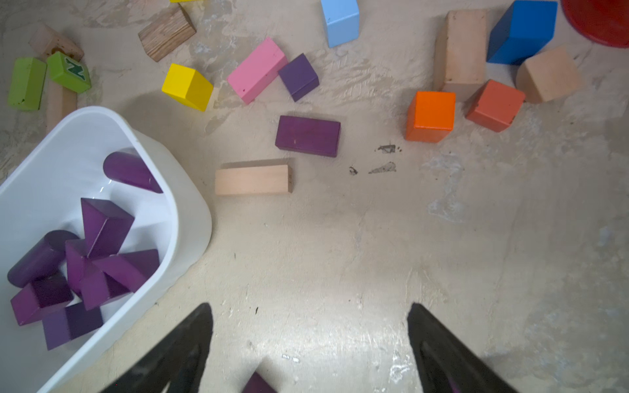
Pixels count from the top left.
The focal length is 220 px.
If the yellow cube at (186,86) were shoved straight away from the small purple cube at (298,74), which way would it slide in the camera's view, right or left?
a. right
b. left
b
If x were measured leftward from the right edge, which of the yellow cube at (186,86) and the image centre would have the higher x, the centre or the object?
a. the centre
b. the object
b
If a hand at the photo's centre retreats from the white bin at (60,175), does it go left or right?
a. right
b. left
a
